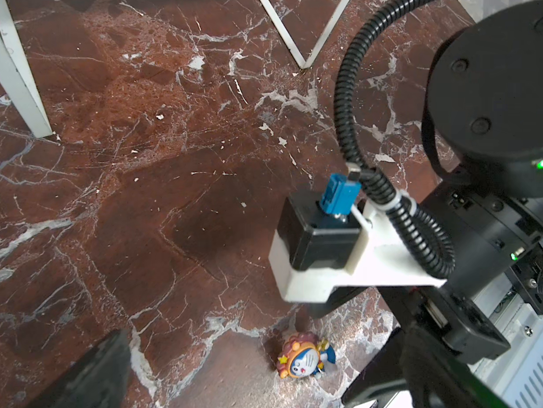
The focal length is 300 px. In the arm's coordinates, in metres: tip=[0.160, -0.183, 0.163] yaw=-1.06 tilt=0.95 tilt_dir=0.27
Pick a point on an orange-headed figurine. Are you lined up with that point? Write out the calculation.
Orange-headed figurine: pixel (304, 356)
Going straight down, the gripper lands at: (198, 337)
Error right in the image ≈ 0.081 m
Error up in the image ≈ -0.013 m
Image right, in the arm's axes = (cos(yaw), sin(yaw)) = (cos(-1.06), sin(-1.06)) = (0.489, -0.872)
Image up, in the arm's axes = (-sin(yaw), cos(yaw)) = (0.872, 0.489)
Move = error right · image right + error up · image up = 0.081 · (0.489, -0.872) + (-0.013) · (0.872, 0.489) = (0.028, -0.077) m
Target = tip + move = (0.160, -0.183) + (0.028, -0.077) = (0.188, -0.260) m
Length of the move = √(0.028² + (-0.077)²) = 0.082 m
Lined up (within 0.02 m)? 0.082 ≥ 0.02, so no
